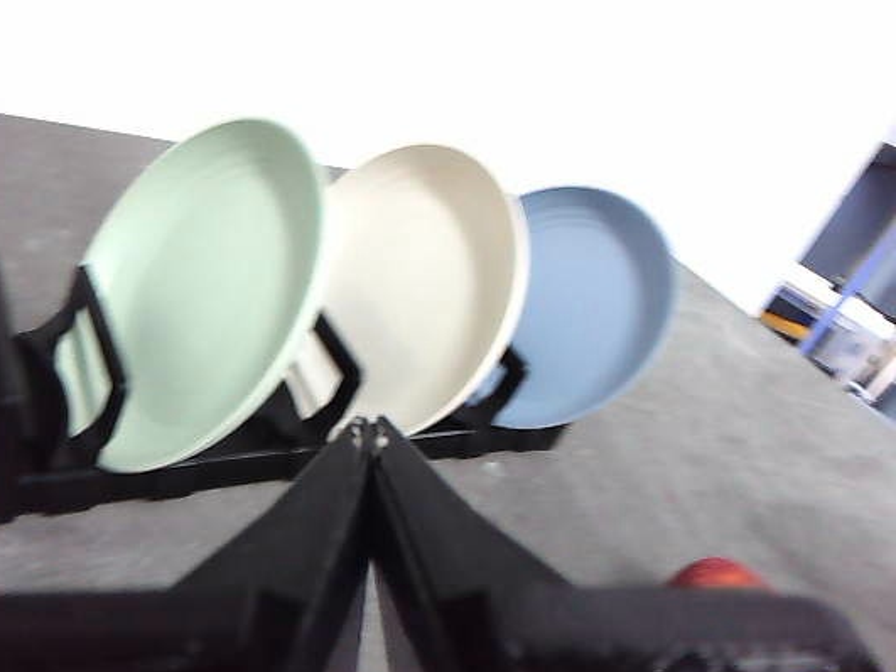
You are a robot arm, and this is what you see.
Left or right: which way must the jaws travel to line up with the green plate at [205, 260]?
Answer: left
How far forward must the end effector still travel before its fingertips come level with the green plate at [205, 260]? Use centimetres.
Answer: 30
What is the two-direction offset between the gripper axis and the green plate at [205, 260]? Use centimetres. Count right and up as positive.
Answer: -9, -7
